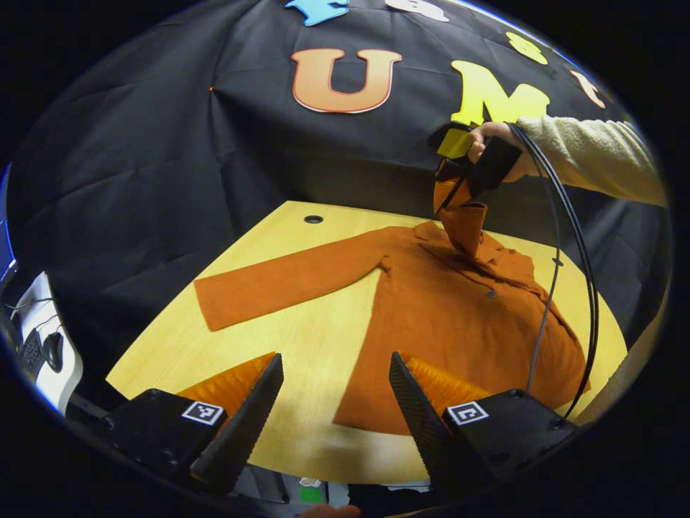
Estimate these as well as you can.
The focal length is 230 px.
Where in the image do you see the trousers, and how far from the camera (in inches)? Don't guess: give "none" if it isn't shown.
none
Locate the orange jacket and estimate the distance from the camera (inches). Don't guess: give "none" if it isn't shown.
(458,324), 12 in
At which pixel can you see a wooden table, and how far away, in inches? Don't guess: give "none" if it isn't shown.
(307,338), 11 in
